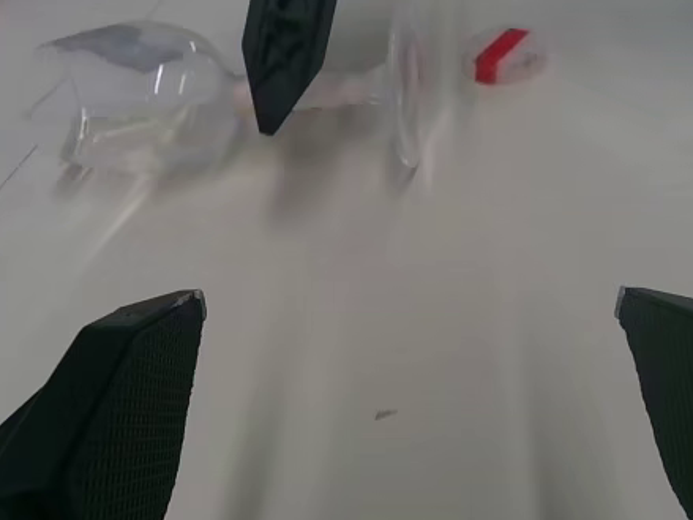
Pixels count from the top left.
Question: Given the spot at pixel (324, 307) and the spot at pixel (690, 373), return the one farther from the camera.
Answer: The spot at pixel (324, 307)

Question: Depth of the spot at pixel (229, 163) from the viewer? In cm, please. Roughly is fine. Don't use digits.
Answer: Thirty centimetres

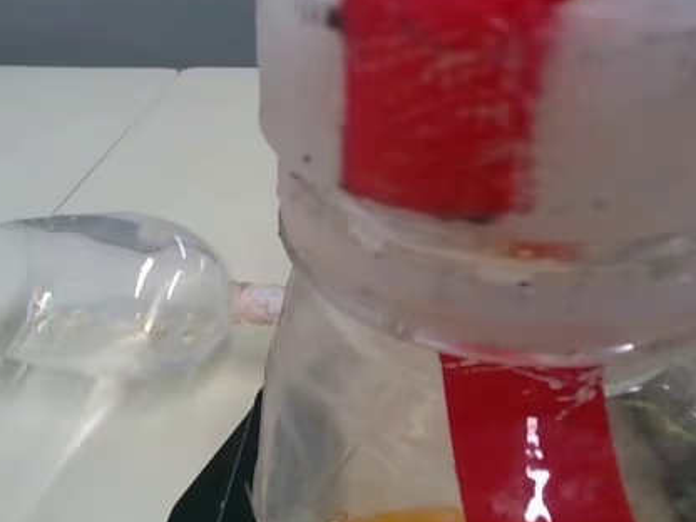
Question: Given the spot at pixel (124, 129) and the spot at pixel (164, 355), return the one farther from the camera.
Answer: The spot at pixel (124, 129)

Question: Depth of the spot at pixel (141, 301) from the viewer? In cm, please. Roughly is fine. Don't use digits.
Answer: Twenty-nine centimetres

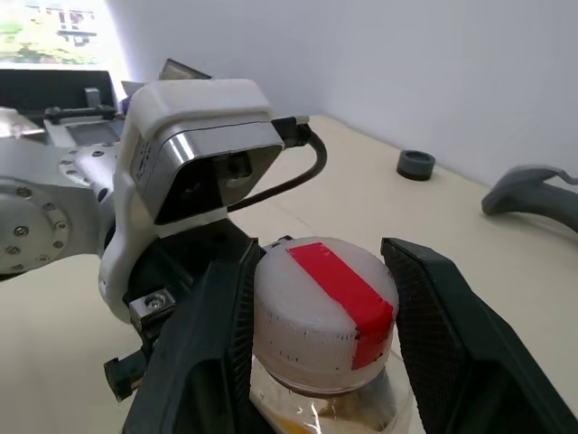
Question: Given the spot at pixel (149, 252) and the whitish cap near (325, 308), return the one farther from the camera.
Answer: The spot at pixel (149, 252)

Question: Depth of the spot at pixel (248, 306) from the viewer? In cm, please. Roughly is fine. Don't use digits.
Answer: Eight centimetres

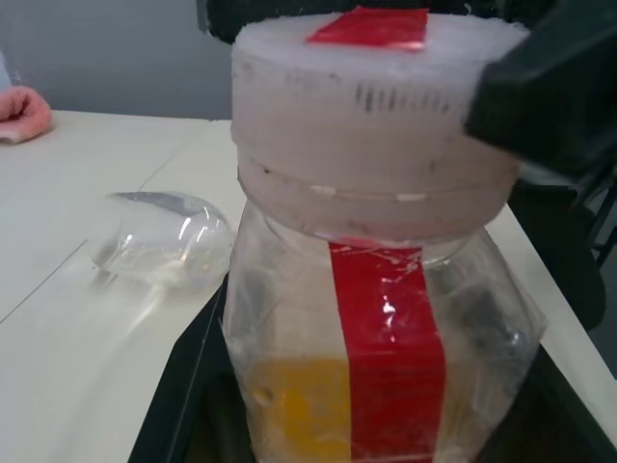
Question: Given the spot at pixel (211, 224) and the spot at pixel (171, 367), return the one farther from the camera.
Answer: The spot at pixel (211, 224)

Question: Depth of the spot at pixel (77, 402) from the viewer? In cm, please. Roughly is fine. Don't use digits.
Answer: Twenty-one centimetres

